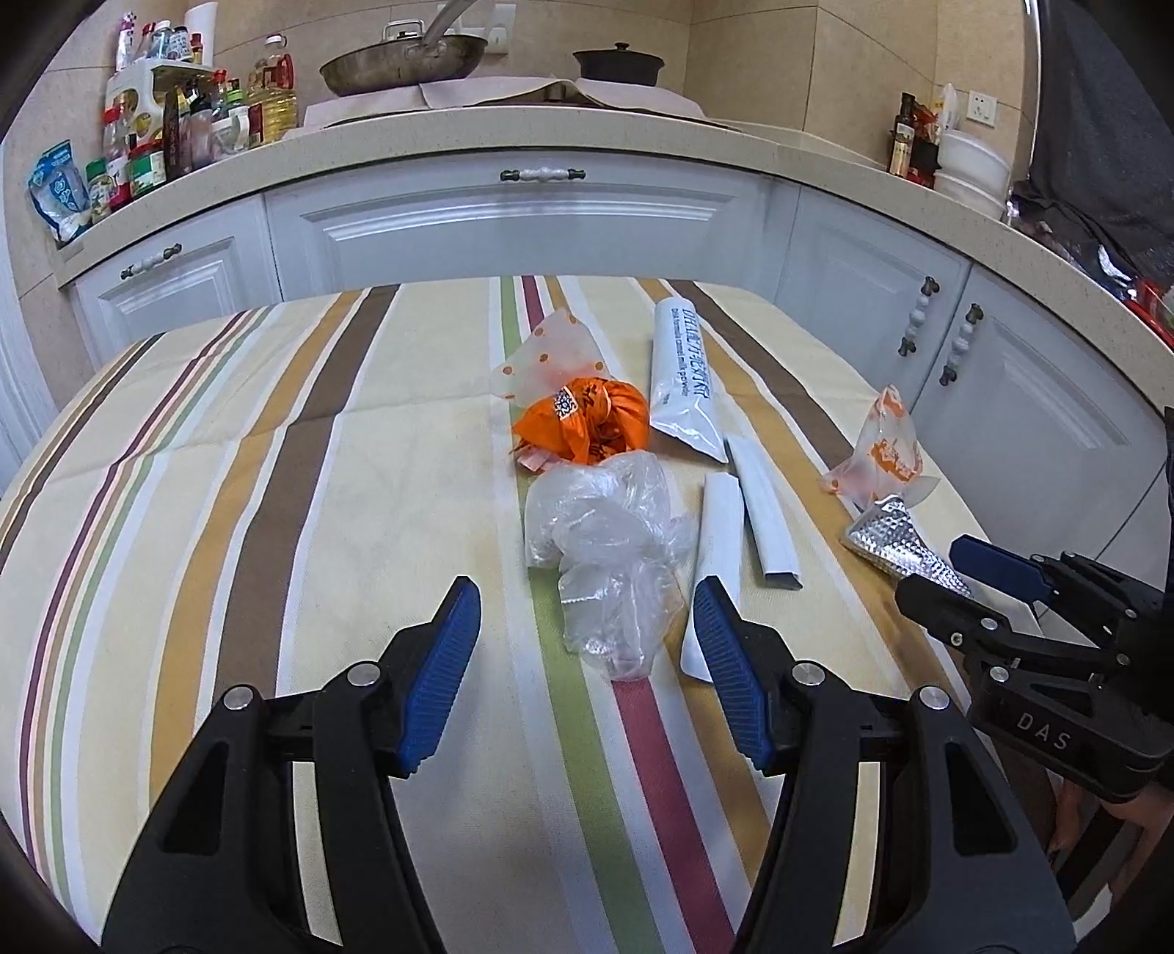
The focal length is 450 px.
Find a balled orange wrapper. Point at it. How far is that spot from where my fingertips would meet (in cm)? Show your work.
Where the fingertips would meet: pixel (588, 592), depth ≈ 13.1 cm
Balled orange wrapper: pixel (596, 419), depth ≈ 18.1 cm
Ahead = object depth − fingertip depth = 18.1 − 13.1 = 5.0 cm
Right of the fingertips ≈ 0.3 cm
Down from the fingertips ≈ -5.7 cm
Straight-line distance = √(ahead² + right² + down²) = √(5.0² + 0.3² + (-5.7)²) = 7.6 cm
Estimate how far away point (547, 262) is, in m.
0.62
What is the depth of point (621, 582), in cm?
13.7
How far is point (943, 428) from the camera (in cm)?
46.6
